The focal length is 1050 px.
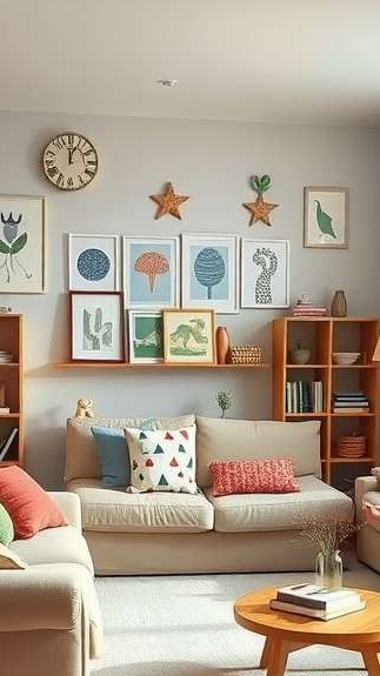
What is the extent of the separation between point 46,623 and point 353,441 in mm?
4190

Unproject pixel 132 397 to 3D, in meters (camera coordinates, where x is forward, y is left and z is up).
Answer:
(7.03, 0.39, -0.40)

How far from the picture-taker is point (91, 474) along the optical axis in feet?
21.0

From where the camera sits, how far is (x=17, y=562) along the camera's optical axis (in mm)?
3401

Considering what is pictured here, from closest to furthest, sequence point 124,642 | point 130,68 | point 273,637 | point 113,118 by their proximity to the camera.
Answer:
point 273,637
point 124,642
point 130,68
point 113,118

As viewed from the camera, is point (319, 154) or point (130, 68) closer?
point (130, 68)

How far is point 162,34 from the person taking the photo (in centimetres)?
524

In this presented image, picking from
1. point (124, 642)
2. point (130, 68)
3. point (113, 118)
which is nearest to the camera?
point (124, 642)

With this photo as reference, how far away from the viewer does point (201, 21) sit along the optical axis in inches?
198

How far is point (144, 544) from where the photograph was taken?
5.76 metres

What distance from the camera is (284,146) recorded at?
23.6 feet

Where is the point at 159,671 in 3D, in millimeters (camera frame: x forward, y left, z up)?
(4082, 121, -1317)

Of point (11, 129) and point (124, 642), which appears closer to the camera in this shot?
point (124, 642)

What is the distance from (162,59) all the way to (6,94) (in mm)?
1259

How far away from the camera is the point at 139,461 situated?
6111 millimetres

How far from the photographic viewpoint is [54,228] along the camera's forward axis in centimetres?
692

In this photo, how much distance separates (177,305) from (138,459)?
1.32 meters

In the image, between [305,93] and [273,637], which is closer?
[273,637]

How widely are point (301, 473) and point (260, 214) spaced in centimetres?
178

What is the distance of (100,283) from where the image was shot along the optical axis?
6.95 m

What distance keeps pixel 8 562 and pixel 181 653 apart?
48.6 inches

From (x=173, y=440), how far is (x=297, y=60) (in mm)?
2268

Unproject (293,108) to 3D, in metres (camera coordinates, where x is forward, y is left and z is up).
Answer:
(6.79, -0.66, 1.46)
